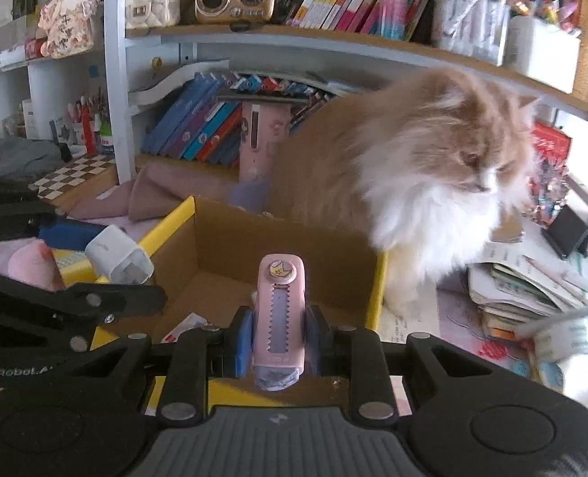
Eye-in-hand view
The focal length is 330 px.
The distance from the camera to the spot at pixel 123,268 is 16.2 cm.
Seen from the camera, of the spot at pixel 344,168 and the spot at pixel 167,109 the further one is the spot at pixel 167,109.
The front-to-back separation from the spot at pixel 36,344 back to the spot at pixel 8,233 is 4.4 cm.
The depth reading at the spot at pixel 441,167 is 27.6 cm.
